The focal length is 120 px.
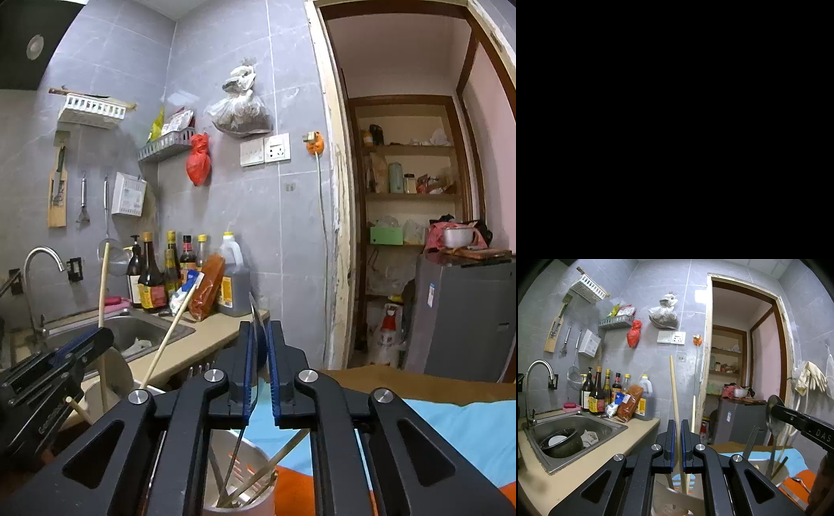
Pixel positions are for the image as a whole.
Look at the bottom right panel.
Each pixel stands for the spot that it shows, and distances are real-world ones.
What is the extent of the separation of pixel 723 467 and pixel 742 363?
213.8cm

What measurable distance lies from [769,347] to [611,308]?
1742mm

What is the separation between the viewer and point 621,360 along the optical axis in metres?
0.746

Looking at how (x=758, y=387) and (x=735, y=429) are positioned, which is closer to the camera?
(x=735, y=429)

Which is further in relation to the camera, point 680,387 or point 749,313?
point 749,313

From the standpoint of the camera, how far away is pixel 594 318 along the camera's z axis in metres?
0.583

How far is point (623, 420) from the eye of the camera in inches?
22.77

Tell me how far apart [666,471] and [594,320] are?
950 millimetres

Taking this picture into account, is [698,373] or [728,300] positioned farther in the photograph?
[728,300]

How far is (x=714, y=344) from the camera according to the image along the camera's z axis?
197.7 cm

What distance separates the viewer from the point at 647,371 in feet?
2.383

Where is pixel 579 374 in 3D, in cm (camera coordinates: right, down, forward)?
(-61.0, -11.0, 57.2)

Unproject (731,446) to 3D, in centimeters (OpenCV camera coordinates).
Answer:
(20.3, 20.0, 38.7)

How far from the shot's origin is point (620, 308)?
67.3cm

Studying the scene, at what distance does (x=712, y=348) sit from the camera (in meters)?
1.932

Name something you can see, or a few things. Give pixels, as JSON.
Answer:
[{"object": "wooden stick", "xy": [675, 397]}, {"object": "metal spoon", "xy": [774, 429]}, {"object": "pale holder", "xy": [676, 504]}]

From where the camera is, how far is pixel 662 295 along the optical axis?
693 mm

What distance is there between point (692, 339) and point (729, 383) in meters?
1.528
